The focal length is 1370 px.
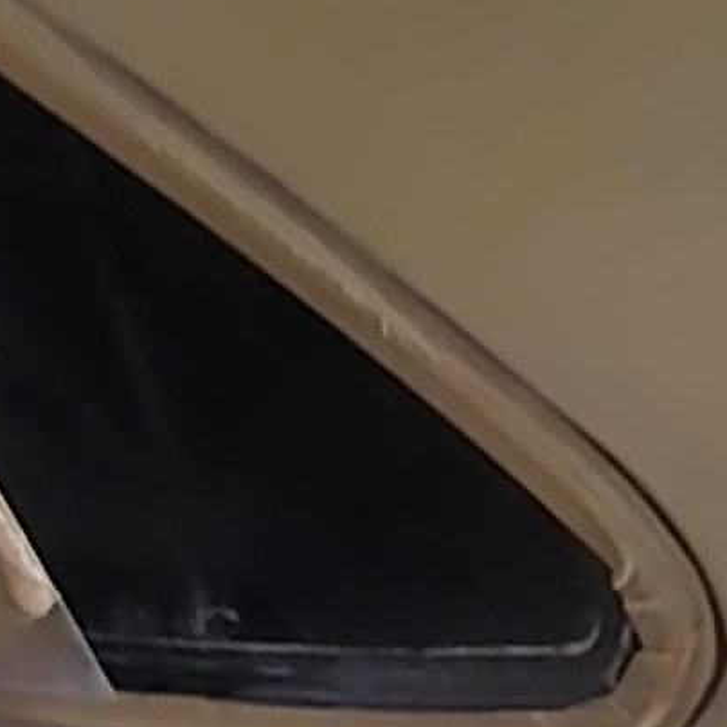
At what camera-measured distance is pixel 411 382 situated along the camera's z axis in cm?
24.7

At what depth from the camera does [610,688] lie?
0.864 ft

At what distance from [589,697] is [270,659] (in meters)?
0.074

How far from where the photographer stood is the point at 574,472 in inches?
9.55

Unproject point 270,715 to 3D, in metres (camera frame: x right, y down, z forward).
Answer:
(-0.021, 0.080, 0.308)

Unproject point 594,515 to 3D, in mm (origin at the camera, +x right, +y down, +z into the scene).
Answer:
(40, 27, 245)

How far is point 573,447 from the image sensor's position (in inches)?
9.49

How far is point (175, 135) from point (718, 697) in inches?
5.50

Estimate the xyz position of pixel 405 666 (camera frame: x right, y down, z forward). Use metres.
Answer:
(0.009, 0.064, 0.289)

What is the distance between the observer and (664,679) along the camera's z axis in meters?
0.257

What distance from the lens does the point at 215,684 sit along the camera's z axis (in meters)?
0.314

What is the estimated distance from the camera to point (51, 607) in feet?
0.934

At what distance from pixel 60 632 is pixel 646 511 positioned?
128 mm

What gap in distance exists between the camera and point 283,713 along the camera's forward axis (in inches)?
12.00

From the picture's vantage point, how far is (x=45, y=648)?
29.6 centimetres

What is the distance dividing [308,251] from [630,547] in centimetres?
7.6
